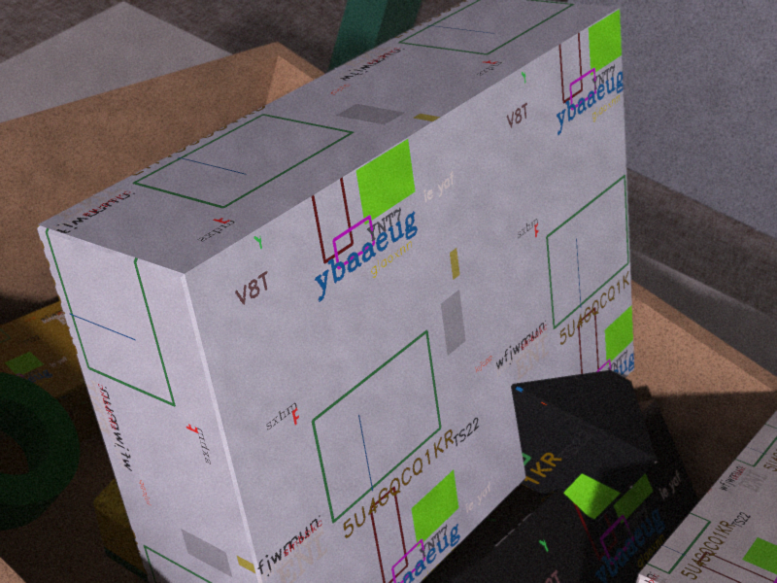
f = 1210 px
### Can you tell how far the spot at (84,581) is from the camera?
[1] 46.2 centimetres
[2] 94.1 centimetres
1

### How far would I have to move to get from the spot at (767,468) to the spot at (84,581) in a straight line?
[1] 6.6 centimetres
[2] 13.0 centimetres
[3] 50.2 centimetres
[4] 25.6 centimetres
4

### the camera and the spot at (647,392) less than 37 centimetres apart?
[1] Yes
[2] No
2

### how far away is the spot at (165,38) from the camera in this shot
[1] 81.0 centimetres
[2] 39.8 centimetres
[3] 164.6 centimetres
[4] 19.6 centimetres
1

### What's the camera's distance to the spot at (332,490)?
[1] 52.3 centimetres
[2] 22.9 centimetres
[3] 34.6 centimetres
3

### Next: the spot at (673,113) or the spot at (767,468), which is closer to the camera?
[1] the spot at (767,468)
[2] the spot at (673,113)
1

### What is the depth value of the spot at (125,157)?
[1] 53.3 centimetres
[2] 19.5 centimetres
[3] 11.8 centimetres
[4] 32.3 centimetres
1

